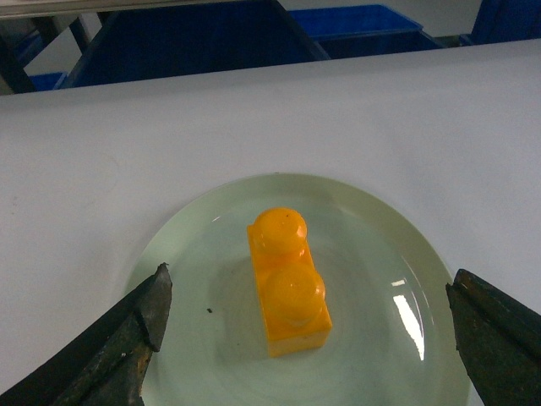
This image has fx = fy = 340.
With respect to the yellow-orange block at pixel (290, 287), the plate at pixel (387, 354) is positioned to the right in the frame.
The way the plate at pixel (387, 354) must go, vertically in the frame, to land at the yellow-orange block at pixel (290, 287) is up.
